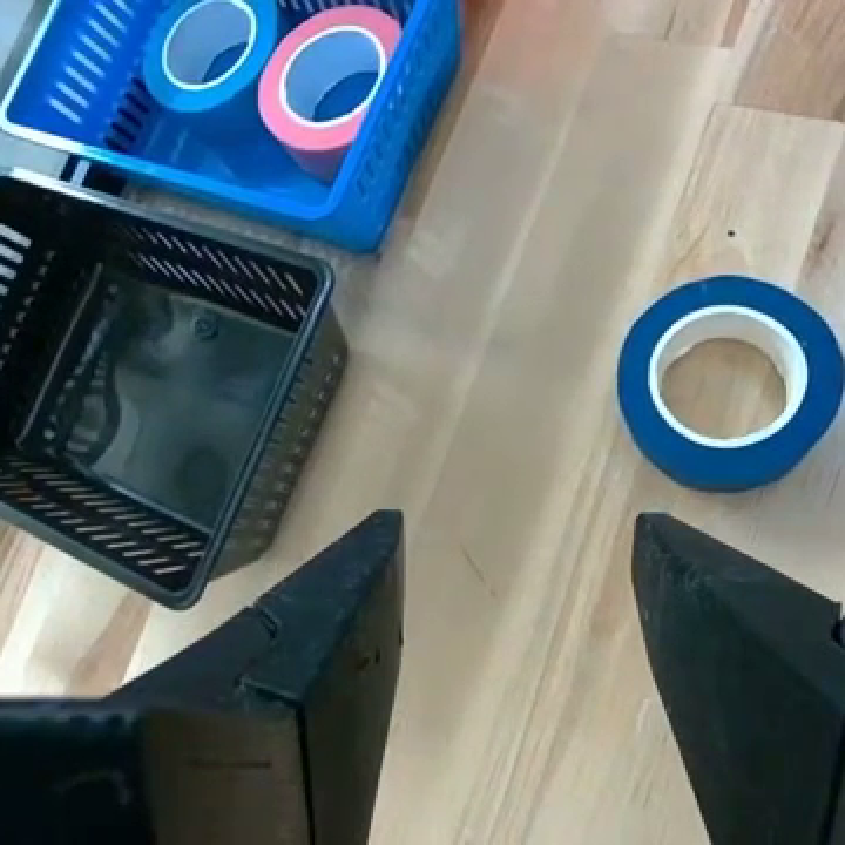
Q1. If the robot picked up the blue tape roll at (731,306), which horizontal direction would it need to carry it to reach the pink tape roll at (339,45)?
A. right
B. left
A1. B

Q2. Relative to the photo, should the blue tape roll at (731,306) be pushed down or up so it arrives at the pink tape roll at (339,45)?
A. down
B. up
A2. B

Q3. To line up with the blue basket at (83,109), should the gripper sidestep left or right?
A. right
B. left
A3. B

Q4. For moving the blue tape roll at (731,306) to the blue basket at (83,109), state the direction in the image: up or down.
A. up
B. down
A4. A

